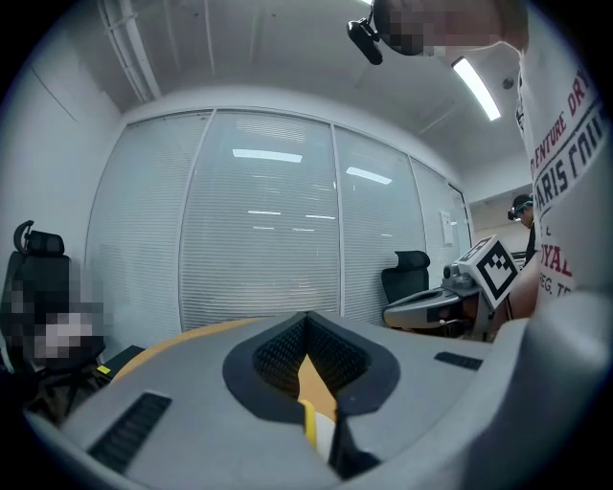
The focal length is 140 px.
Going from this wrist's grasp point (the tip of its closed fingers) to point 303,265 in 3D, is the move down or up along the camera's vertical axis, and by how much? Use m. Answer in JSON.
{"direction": "down", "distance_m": 0.090}

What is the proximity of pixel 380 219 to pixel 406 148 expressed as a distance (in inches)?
48.51

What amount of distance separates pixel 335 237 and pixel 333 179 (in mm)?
459

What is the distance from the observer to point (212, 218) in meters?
0.795

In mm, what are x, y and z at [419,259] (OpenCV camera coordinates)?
(913, 136, 992)

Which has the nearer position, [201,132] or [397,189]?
[201,132]

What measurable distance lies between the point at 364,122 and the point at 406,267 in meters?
1.579

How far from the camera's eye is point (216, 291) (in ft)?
2.485

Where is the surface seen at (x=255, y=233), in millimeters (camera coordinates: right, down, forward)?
(-312, -56, 858)

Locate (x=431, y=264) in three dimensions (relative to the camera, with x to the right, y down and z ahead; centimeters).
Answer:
(136.1, 23.5, 127.2)

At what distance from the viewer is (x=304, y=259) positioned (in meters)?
0.916

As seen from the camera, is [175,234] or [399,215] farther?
[399,215]

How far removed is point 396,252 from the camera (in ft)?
3.282

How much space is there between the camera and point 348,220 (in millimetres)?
1033

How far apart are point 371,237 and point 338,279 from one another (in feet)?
1.401

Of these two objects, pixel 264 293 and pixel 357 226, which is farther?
pixel 357 226

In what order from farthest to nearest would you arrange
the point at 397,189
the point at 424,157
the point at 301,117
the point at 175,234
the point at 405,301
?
the point at 424,157
the point at 397,189
the point at 301,117
the point at 175,234
the point at 405,301

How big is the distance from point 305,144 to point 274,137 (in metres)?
0.250

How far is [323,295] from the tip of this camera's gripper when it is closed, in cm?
86.8

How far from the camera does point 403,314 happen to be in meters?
0.162

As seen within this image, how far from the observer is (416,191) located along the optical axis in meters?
1.339

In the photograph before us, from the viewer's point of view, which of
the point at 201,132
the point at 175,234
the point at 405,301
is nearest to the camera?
the point at 405,301

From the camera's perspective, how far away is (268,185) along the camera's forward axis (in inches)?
35.99

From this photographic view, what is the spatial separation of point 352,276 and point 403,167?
1387 millimetres

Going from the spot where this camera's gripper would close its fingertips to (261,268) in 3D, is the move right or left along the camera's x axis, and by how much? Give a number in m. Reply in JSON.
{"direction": "left", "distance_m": 0.275}

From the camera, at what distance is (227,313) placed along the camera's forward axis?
2.484 feet

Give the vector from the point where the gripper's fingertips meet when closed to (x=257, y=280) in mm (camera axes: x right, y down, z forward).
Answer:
(-302, 175, 719)
